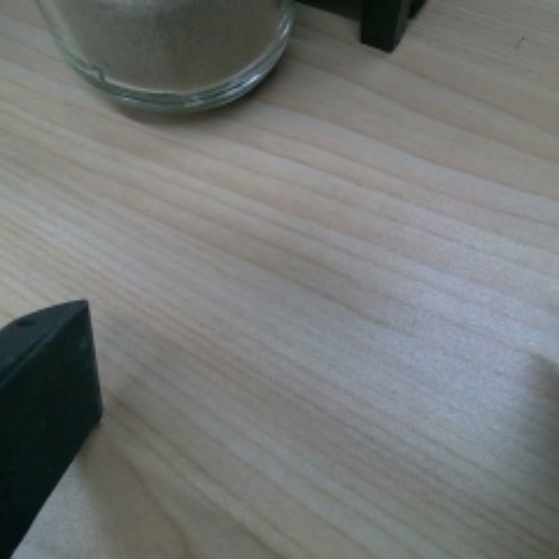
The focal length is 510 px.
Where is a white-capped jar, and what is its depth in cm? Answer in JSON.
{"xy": [175, 54], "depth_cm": 10.7}
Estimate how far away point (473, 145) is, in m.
0.125
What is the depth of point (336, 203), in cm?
11.7
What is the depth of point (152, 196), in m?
0.119
